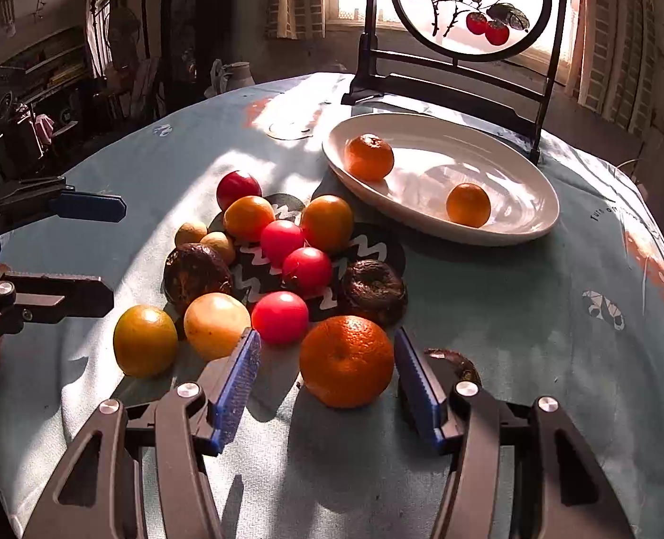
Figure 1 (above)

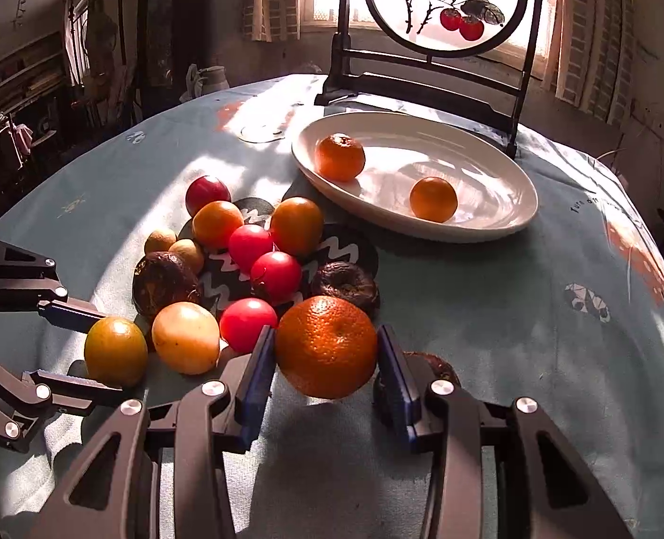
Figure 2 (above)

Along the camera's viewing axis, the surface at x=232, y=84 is 1283 mm out.
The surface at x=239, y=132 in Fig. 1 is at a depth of 359 mm.
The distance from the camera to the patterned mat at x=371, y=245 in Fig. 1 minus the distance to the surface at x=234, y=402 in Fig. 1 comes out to 129 mm.
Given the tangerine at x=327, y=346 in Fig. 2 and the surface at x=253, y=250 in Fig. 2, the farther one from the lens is the surface at x=253, y=250 in Fig. 2.
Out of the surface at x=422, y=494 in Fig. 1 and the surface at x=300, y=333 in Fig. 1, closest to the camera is the surface at x=422, y=494 in Fig. 1.
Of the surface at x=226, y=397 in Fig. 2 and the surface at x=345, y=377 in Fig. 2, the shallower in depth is the surface at x=226, y=397 in Fig. 2.
